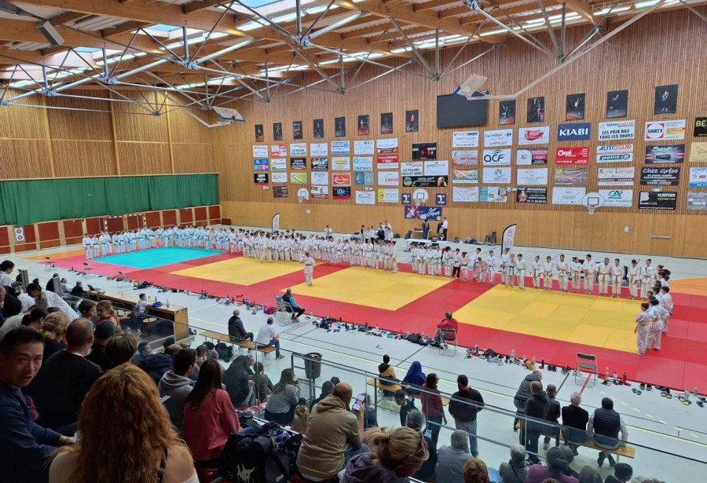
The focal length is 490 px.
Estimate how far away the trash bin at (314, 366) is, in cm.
673.0
